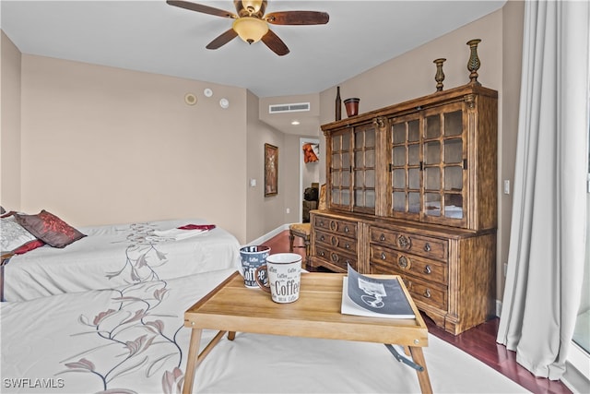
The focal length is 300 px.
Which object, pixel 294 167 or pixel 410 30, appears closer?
pixel 410 30

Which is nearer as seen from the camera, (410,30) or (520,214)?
(520,214)

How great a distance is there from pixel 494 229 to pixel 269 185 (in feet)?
13.1

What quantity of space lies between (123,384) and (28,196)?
3.64 meters

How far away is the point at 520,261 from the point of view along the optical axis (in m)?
1.86

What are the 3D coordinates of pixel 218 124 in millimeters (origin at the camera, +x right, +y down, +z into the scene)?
(-1141, -1079, 4418)

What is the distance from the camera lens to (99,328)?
3.61ft

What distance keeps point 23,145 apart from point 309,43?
3.31 meters

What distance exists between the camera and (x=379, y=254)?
8.94ft

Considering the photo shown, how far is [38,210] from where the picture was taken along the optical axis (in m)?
3.41

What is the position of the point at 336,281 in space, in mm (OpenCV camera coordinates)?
(154, 318, 1118)

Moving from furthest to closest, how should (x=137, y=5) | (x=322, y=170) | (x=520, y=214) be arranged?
(x=322, y=170)
(x=137, y=5)
(x=520, y=214)

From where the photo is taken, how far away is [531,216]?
5.94 ft

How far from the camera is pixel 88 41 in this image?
9.91 ft

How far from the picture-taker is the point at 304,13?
6.69ft

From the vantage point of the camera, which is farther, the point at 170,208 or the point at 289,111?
the point at 289,111

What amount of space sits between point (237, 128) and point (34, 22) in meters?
2.43

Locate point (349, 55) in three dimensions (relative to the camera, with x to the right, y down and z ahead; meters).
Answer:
(0.62, -1.59, 3.36)

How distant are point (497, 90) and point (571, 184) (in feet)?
3.89

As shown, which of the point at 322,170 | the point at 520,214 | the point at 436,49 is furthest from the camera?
the point at 322,170

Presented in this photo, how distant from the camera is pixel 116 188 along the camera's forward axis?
3.79 m

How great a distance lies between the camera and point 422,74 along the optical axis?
121 inches

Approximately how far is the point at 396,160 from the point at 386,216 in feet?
1.80
